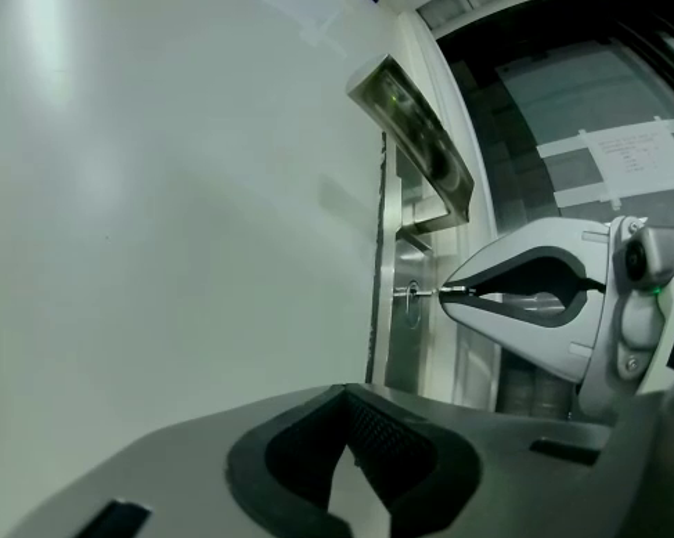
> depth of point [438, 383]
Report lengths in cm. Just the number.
16.4
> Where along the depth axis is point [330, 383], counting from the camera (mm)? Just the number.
113
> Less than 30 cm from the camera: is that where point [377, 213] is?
Yep.
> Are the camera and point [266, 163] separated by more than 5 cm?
Yep.
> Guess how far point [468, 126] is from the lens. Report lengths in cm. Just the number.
30.7
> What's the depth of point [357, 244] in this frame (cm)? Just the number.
14.4
